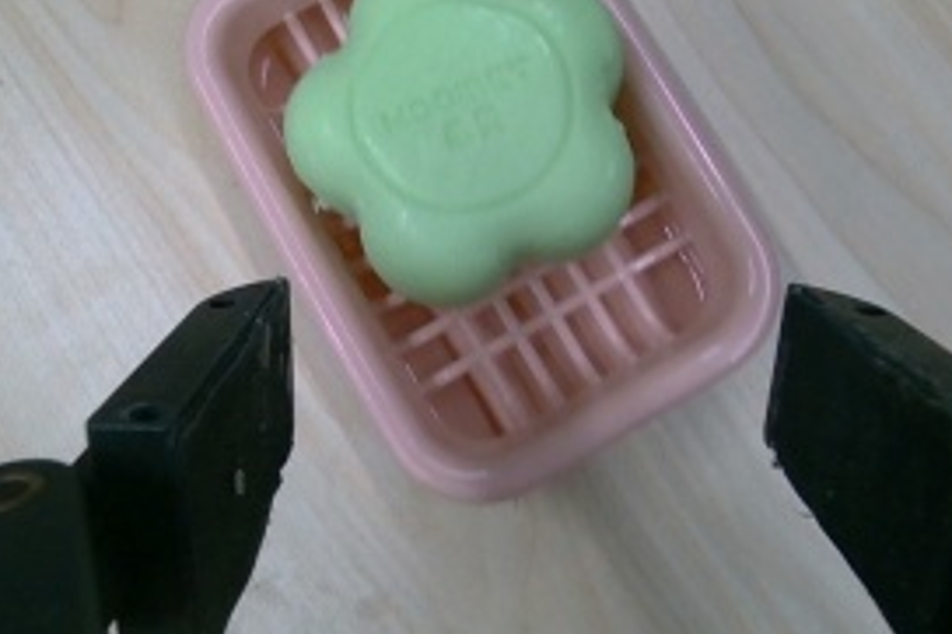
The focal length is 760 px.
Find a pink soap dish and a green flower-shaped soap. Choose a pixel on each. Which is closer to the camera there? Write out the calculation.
Pink soap dish: at (512, 380), depth ≈ 16.3 cm
Green flower-shaped soap: at (456, 141), depth ≈ 13.1 cm
Compare the depths: 13.1 < 16.3
Closer to the camera: green flower-shaped soap
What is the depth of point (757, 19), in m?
0.185
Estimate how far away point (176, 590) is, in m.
0.068
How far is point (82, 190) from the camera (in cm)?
18.6
